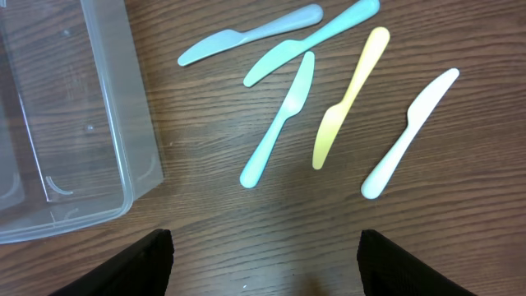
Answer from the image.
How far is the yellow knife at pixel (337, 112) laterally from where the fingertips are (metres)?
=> Right: 0.086 m.
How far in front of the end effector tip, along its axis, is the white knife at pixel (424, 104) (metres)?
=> 0.220 m.
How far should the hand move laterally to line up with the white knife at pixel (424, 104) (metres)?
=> Right: 0.182 m.
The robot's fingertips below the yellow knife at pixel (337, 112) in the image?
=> Yes.
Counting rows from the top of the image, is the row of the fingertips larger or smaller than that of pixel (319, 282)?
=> Smaller.
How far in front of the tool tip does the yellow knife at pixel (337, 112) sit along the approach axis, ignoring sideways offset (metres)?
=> 0.220 m.
